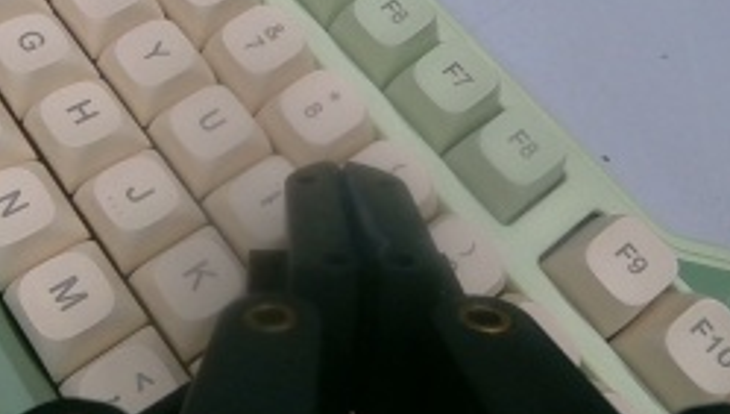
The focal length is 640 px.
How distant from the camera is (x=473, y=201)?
12.8 cm

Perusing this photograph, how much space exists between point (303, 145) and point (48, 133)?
4.6cm

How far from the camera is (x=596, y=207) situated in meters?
0.133

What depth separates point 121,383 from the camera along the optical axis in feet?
0.308

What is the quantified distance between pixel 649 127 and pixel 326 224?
143mm

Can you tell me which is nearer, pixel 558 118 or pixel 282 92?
pixel 282 92

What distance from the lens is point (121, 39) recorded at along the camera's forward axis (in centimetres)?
11.9

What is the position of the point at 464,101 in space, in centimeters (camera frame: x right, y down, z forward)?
(1.9, -2.1, 12.8)

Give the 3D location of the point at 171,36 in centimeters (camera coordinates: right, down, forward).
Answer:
(-3.8, -3.4, 12.2)

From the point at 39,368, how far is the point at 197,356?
25mm

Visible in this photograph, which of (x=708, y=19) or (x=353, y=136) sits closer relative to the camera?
(x=353, y=136)

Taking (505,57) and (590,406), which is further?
(505,57)

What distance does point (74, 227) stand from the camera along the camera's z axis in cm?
10.4

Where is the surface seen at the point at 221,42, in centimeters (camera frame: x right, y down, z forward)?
(-2.9, -3.3, 12.4)

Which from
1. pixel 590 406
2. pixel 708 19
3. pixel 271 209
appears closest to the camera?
pixel 590 406

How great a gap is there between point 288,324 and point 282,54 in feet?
0.234

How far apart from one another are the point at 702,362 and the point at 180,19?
11.6cm

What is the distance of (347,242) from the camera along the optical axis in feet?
0.274

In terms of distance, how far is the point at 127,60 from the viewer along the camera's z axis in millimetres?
118

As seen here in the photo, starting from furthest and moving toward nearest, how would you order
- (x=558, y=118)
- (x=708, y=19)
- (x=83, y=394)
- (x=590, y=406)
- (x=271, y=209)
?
1. (x=708, y=19)
2. (x=558, y=118)
3. (x=271, y=209)
4. (x=83, y=394)
5. (x=590, y=406)

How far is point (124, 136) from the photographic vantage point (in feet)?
0.367

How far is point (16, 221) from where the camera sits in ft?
0.326

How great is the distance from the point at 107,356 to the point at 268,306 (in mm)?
40
